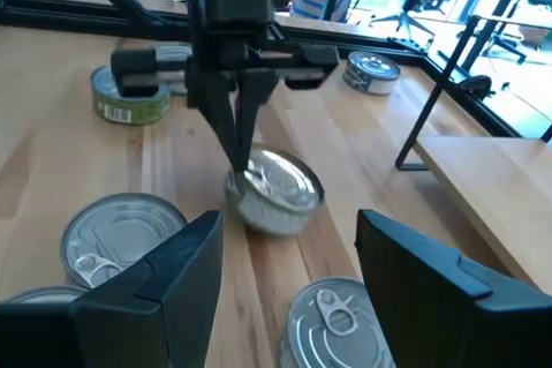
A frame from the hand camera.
<question>which is further from the gripper's fingertips, the silver-lidded tin located at (122,225) or the wooden board located at (545,217)? give the object's name. Return JSON.</question>
<answer>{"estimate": "wooden board"}</answer>
<question>The silver tin located at (59,293) vs. the silver lid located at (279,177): which is closer to the gripper fingertips? Return JSON.</question>
<answer>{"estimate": "silver tin"}</answer>
